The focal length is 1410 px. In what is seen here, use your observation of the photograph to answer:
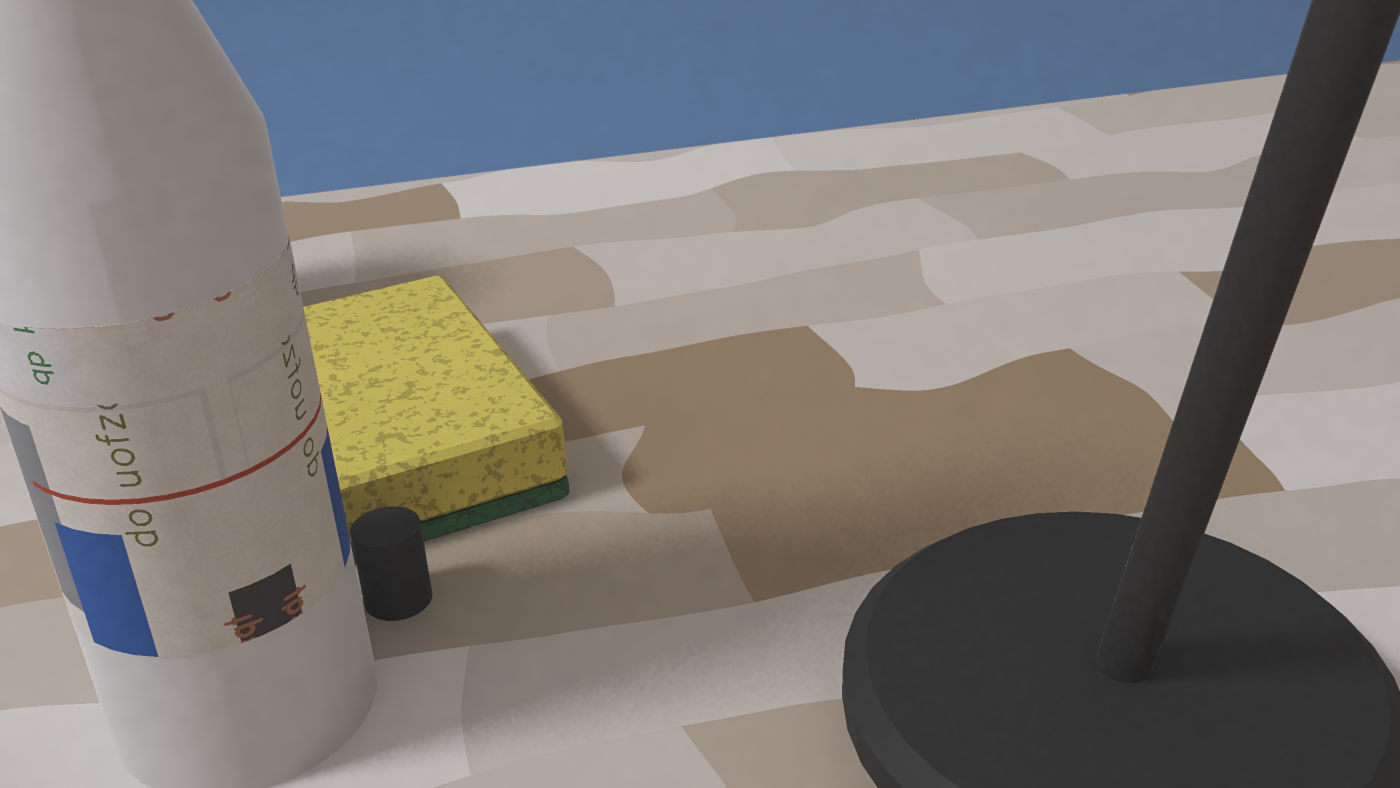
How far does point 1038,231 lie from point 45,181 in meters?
0.391

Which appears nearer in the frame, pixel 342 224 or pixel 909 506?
pixel 909 506

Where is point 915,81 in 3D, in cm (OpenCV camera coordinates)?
(42.3, -61.3, 276.3)

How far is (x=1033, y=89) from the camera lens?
2.696m

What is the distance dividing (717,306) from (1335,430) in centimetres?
20.4

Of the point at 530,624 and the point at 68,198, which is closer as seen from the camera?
the point at 68,198

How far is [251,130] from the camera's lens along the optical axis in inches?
10.16

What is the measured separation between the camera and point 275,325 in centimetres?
27.0

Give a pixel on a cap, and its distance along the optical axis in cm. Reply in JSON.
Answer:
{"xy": [391, 563], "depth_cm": 34.5}

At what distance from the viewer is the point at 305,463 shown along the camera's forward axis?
286 millimetres

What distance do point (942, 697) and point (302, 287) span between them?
0.319 meters

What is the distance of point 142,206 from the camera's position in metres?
0.240

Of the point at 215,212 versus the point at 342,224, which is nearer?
the point at 215,212

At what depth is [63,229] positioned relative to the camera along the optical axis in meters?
0.237

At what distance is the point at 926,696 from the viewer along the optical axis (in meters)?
0.298

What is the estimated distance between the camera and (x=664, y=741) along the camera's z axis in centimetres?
31.5

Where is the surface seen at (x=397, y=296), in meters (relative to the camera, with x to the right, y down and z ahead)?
(-0.098, -0.031, 0.455)

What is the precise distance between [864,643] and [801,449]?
0.109 meters
